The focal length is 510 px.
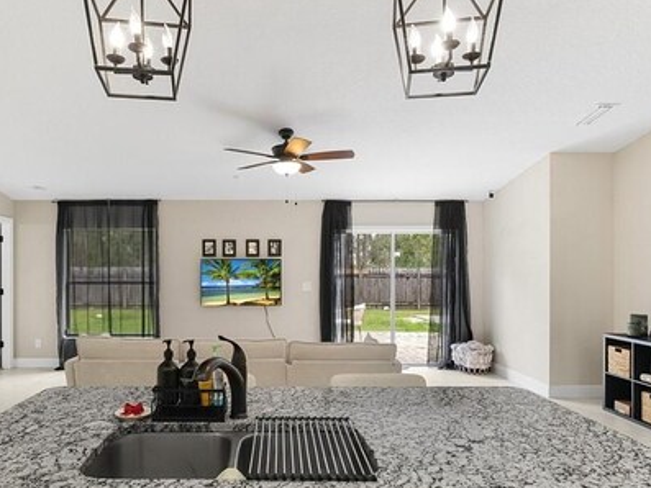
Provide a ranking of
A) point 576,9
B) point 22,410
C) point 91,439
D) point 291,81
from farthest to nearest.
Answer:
point 291,81, point 576,9, point 22,410, point 91,439

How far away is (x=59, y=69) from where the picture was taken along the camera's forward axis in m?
3.81

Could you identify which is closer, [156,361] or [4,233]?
[156,361]

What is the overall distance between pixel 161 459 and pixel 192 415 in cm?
16

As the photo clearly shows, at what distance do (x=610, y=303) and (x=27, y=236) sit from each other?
7559mm

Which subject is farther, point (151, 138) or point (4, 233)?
point (4, 233)

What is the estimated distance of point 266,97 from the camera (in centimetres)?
433

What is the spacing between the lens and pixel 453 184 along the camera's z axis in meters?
6.90

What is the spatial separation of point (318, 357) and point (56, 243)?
4855 mm

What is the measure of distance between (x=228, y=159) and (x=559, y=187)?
11.9 feet

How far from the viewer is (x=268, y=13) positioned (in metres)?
3.35

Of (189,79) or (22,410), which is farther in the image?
(189,79)

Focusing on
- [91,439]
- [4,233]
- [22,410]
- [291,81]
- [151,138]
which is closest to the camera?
[91,439]

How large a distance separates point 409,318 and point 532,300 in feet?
6.19

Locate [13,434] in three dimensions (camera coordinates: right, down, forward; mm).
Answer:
(-905, 555, 1380)

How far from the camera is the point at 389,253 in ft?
25.0

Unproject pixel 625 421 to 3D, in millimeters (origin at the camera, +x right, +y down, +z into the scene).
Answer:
(2756, 1661, 5015)

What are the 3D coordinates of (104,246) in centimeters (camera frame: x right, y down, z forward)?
(-323, 4, 715)

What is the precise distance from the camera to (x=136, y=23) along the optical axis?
1.41 meters

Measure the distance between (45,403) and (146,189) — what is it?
17.7ft

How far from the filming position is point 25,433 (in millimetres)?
1400

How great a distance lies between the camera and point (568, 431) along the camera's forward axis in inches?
62.7

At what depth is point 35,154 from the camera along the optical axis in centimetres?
539
